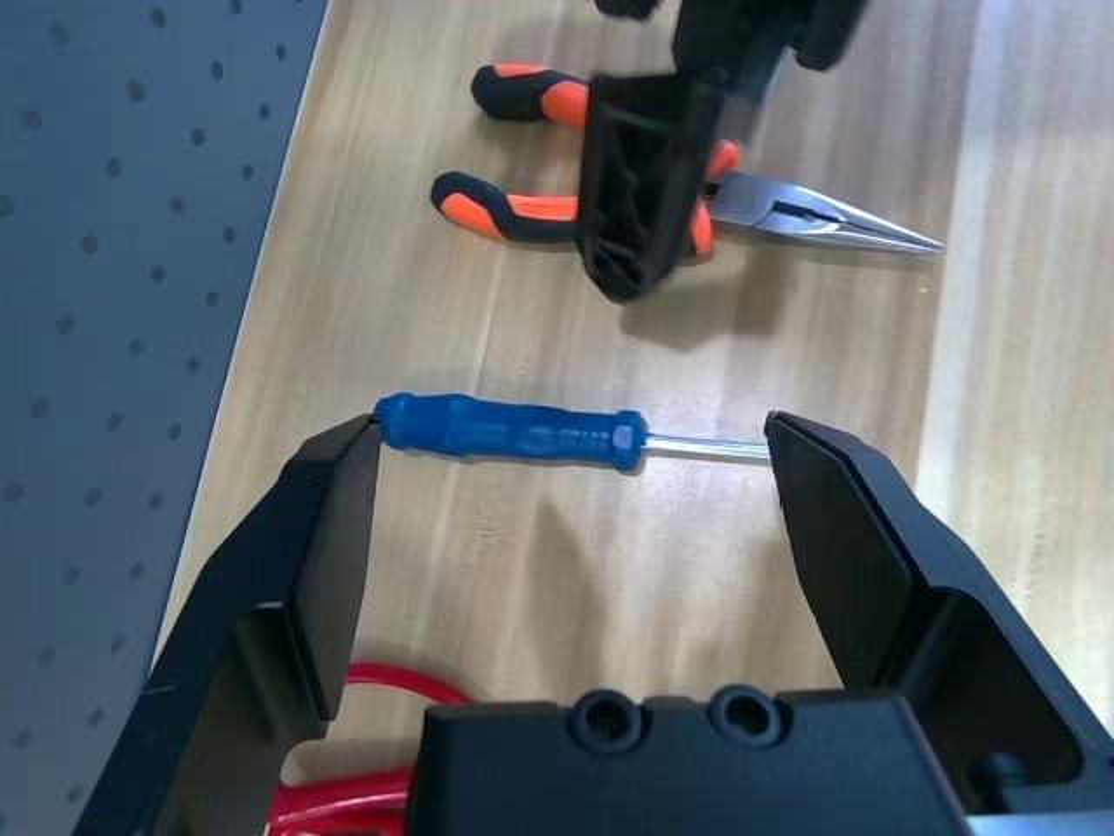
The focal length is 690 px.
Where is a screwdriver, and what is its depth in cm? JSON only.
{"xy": [449, 425], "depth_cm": 21.4}
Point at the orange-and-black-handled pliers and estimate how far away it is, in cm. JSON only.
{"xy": [509, 91], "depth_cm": 22.8}
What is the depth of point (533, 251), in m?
0.232
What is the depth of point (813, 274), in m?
0.204
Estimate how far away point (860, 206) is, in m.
0.202
